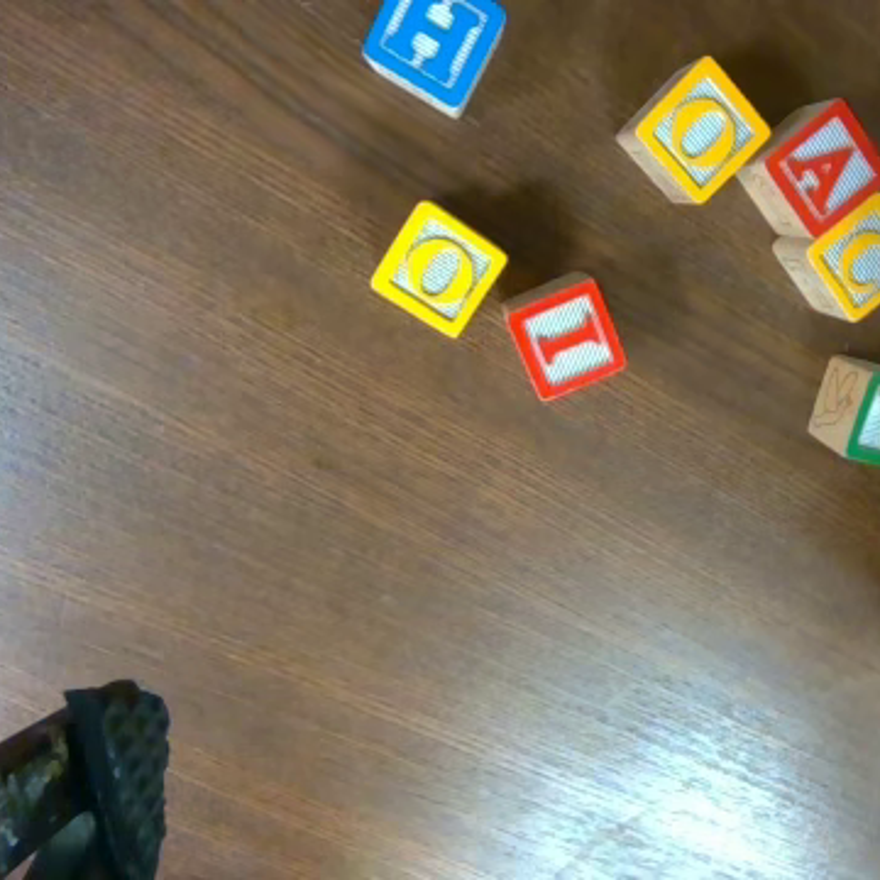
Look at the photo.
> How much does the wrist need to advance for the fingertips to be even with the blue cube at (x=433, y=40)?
6.8 inches.
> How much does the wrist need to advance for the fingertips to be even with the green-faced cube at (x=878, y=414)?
6.7 inches.
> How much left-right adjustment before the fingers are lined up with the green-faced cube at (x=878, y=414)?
Right: 4.2 inches.
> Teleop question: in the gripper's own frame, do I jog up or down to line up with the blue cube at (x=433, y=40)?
Up.
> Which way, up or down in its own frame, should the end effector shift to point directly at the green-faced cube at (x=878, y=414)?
Down.
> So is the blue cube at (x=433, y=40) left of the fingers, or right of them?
Left.
